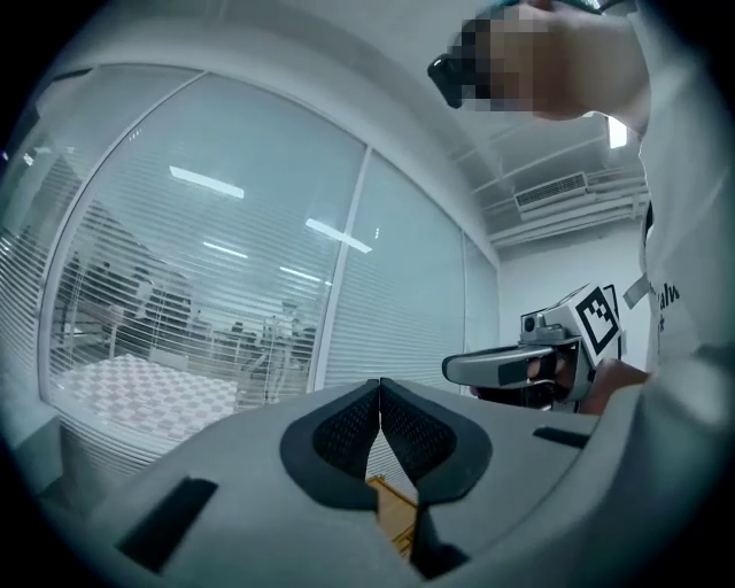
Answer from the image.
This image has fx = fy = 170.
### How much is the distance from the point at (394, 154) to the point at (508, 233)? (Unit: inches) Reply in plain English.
The point at (394, 154) and the point at (508, 233) are 68.9 in apart.

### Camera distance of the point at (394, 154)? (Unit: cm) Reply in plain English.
Seen from the camera, the point at (394, 154) lies at a depth of 97.7 cm.

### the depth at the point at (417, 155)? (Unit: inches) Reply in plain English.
Seen from the camera, the point at (417, 155) lies at a depth of 45.5 in.

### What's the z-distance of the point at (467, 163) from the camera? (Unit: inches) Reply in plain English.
The camera is separated from the point at (467, 163) by 65.3 in.

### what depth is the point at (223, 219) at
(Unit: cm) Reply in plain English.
From the viewpoint of this photo, the point at (223, 219) is 42.9 cm away.

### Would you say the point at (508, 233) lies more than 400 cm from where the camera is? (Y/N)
N

